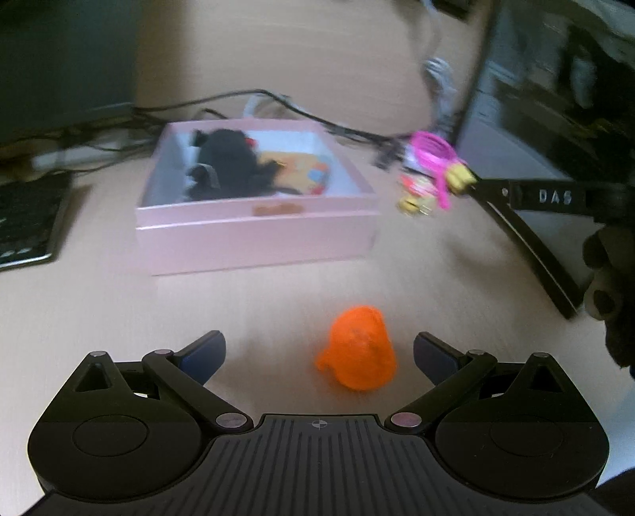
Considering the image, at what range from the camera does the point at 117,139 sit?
0.364 metres

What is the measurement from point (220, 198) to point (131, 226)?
103mm

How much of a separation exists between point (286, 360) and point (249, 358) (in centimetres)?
2.6

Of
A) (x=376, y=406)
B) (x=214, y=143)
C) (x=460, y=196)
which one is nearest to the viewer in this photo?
(x=376, y=406)

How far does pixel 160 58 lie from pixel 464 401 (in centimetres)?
53.3

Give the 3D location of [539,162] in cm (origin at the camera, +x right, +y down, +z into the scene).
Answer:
(30.5, -13.6, 30.5)

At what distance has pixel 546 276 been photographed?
30.7 centimetres

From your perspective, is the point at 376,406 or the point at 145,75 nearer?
the point at 376,406

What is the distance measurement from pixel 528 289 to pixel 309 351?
0.285m

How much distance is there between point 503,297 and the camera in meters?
0.279

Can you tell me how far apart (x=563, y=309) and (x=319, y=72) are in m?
0.505

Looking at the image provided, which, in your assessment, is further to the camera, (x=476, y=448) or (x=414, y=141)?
(x=414, y=141)

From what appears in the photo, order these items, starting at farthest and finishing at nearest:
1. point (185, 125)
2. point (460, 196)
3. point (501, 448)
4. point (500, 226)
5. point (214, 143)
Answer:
1. point (460, 196)
2. point (500, 226)
3. point (185, 125)
4. point (214, 143)
5. point (501, 448)

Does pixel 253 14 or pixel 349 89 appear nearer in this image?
pixel 253 14

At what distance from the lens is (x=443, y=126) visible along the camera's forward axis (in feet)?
1.603

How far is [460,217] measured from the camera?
0.386m

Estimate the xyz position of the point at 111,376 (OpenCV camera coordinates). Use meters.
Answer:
(-0.062, 0.035, 0.067)

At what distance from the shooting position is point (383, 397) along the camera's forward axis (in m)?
0.186

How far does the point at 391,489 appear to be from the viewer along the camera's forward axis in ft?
0.128

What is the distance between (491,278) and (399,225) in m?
0.127

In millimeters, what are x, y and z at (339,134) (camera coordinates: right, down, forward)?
(36, -216, 472)

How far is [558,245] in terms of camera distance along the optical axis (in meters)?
0.283

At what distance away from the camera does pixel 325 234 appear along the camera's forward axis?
25.1cm
